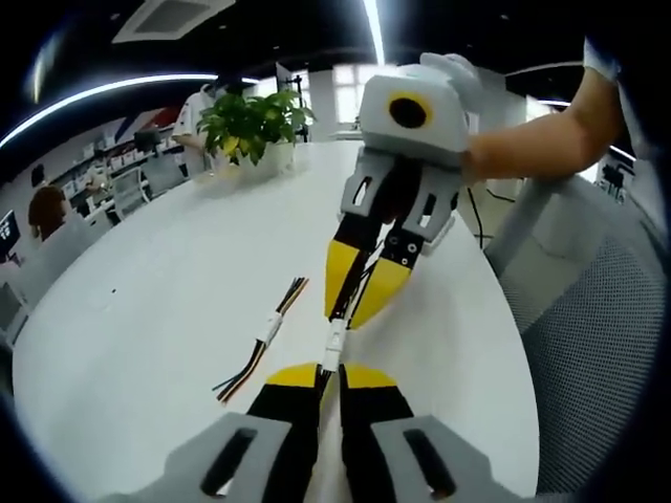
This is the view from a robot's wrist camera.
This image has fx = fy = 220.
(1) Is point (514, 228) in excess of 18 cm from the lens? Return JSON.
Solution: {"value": true}
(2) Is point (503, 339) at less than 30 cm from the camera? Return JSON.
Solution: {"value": true}
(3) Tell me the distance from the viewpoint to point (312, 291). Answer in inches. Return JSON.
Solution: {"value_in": 9.5}
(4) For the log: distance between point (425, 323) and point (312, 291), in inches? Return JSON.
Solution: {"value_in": 4.8}
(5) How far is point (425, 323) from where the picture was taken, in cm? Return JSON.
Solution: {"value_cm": 19.3}
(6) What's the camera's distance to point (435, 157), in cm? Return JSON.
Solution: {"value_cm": 13.0}
